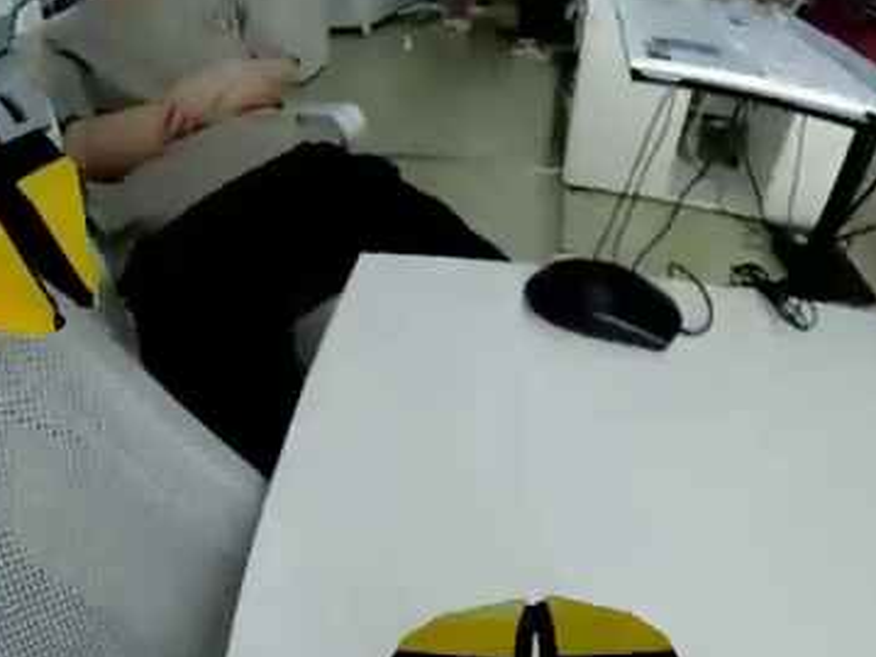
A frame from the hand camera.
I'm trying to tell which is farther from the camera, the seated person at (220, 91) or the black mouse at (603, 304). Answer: The seated person
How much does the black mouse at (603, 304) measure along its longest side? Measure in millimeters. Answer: 116 millimeters
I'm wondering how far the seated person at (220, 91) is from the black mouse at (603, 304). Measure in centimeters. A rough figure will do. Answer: 73 centimeters
